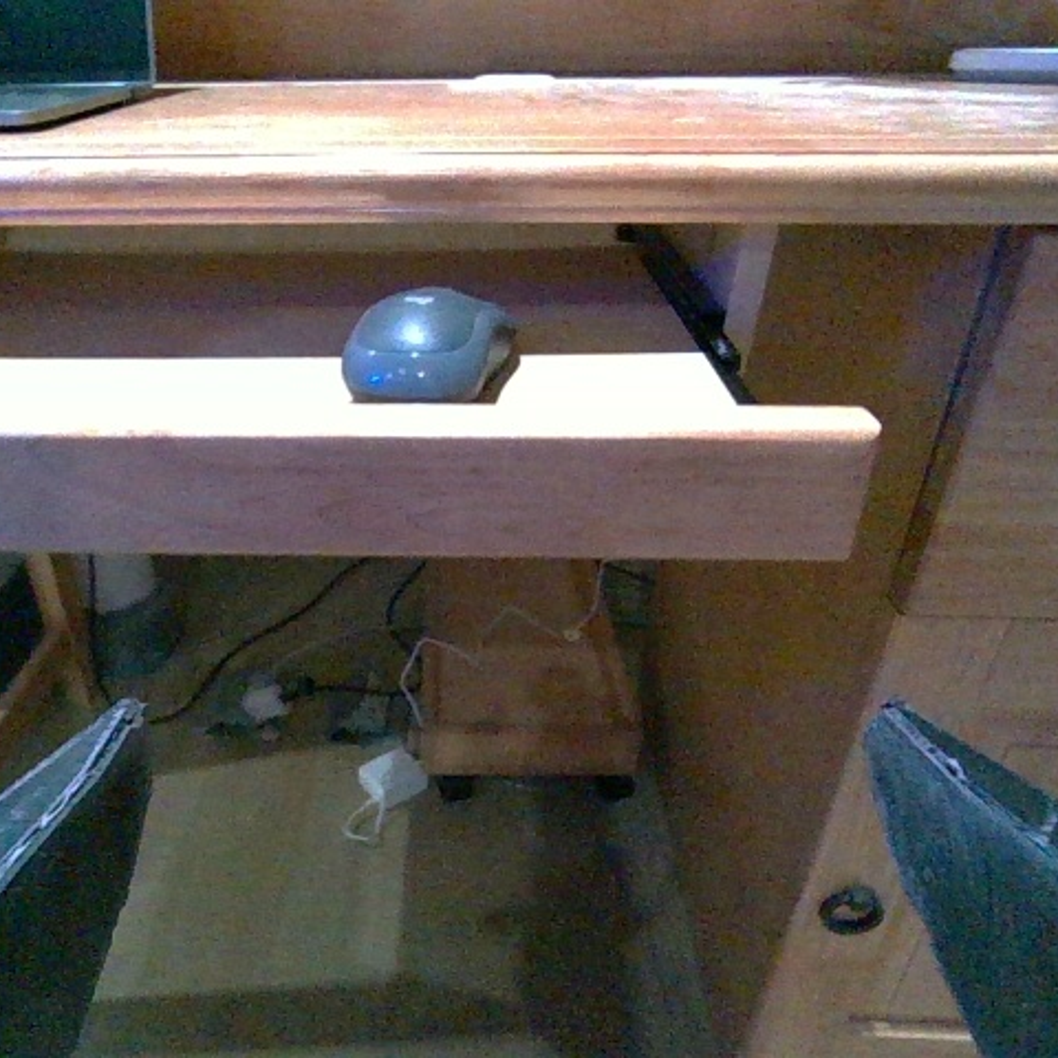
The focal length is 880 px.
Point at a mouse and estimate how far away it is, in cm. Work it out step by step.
Position in the image: (426, 342)
Endpoints: (347, 342), (510, 346)
Apparent size = √((510 - 347)² + (346 - 342)²) = 163 px
Real size ≈ 6.2 cm
Depth = focal length · real size / apparent size = 880 · 6.2 / 163 = 33.5 cm
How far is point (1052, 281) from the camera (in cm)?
36.1
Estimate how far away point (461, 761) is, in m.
1.13
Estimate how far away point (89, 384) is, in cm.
33.8
